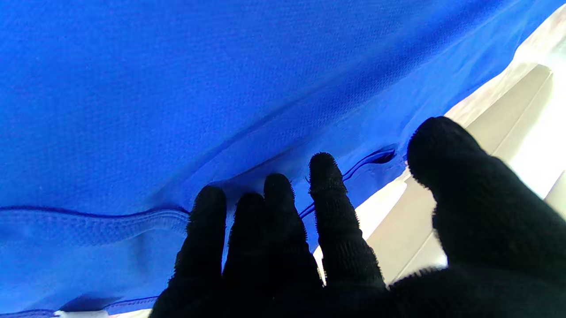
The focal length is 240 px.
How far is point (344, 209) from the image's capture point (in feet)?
0.35

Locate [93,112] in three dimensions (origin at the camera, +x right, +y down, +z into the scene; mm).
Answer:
(-70, -17, 88)

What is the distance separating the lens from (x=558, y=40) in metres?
0.42

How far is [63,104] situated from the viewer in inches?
3.22

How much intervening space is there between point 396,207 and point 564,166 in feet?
0.84

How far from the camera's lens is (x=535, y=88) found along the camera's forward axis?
17.59 inches

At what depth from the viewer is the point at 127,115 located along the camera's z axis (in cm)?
9.4

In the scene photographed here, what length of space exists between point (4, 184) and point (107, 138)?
0.04 metres

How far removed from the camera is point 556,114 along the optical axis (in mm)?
412

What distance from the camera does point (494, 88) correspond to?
380 millimetres

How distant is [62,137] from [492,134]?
1.819ft

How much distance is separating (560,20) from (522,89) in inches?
4.74

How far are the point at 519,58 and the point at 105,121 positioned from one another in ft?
1.70

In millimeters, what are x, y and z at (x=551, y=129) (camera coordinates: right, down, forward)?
(451, -50, 399)

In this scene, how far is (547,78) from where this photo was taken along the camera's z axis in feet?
1.49

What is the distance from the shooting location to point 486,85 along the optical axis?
33.9 centimetres

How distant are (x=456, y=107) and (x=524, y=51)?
0.16 m

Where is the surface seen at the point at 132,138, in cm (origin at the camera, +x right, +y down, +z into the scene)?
(-6.4, -0.8, 10.0)
